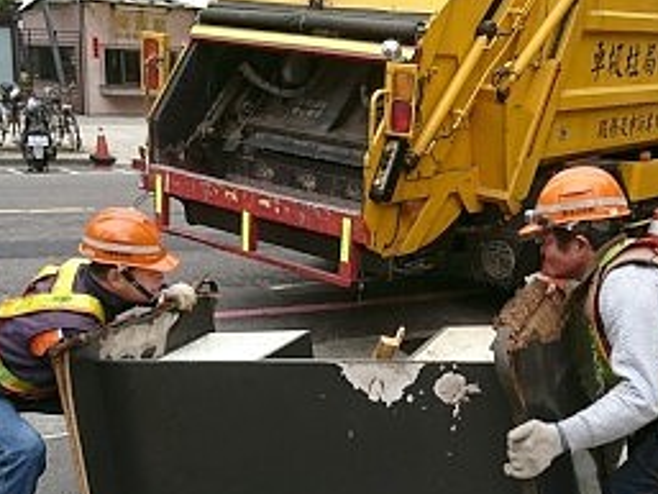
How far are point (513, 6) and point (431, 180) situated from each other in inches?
50.1

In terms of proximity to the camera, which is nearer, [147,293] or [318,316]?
[147,293]

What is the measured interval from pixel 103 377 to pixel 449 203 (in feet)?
11.3

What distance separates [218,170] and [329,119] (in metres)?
0.96

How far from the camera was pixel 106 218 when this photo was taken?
339cm

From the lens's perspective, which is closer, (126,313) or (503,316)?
(503,316)

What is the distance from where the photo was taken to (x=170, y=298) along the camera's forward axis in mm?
3506

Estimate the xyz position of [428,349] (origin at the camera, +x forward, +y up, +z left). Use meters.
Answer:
(3.24, -0.33, -0.32)

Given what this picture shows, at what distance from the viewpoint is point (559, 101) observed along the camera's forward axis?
663 cm

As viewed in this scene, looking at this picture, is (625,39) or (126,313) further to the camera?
(625,39)

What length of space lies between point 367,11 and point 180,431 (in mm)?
3713

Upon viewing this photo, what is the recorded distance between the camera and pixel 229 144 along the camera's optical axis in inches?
290

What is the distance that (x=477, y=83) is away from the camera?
6.12m

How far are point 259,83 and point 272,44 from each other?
0.82 m

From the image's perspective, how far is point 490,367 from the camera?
9.07 ft

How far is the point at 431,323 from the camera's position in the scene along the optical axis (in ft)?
23.1

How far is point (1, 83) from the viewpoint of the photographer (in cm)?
2051

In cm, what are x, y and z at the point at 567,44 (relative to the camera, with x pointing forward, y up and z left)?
(652, 130, -153)

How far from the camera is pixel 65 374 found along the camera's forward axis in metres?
3.15

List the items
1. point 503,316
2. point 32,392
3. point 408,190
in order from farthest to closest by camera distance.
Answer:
point 408,190 > point 32,392 > point 503,316

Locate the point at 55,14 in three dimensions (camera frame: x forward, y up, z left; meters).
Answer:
(26.71, 5.93, 6.94)

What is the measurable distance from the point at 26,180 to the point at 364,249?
9235 mm

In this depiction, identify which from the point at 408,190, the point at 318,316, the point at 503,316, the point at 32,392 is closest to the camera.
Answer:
the point at 503,316
